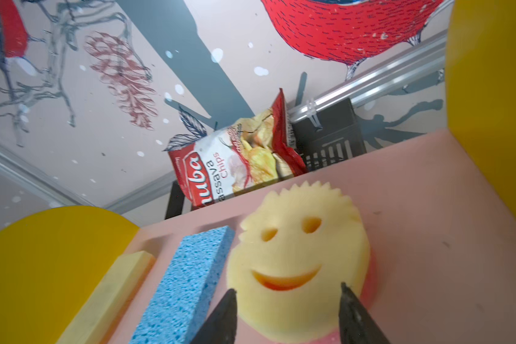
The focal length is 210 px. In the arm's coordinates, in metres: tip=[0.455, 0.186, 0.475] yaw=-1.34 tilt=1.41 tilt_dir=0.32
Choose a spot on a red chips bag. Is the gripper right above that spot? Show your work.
Red chips bag: at (218, 171)
Spot straight below the gripper: (308, 317)
Gap right in the picture: about -0.155 m
Gap up in the picture: about 0.244 m
Picture right, in the arm's axes = (cos(yaw), sin(yaw)) = (cos(-1.34), sin(-1.34)) = (0.229, -0.973)
Picture up, in the arm's axes = (-sin(yaw), cos(yaw)) = (0.973, 0.229)
Move = gap right * picture right + gap up * picture up = -0.155 * (0.229, -0.973) + 0.244 * (0.973, 0.229) = (0.202, 0.207) m
Goal = tip + move = (0.455, 0.186) + (0.202, 0.207) = (0.657, 0.393) m
Length of the move = sqrt(0.202^2 + 0.207^2) = 0.289 m
Lined up (within 0.02 m)? 0.289 >= 0.02, so no
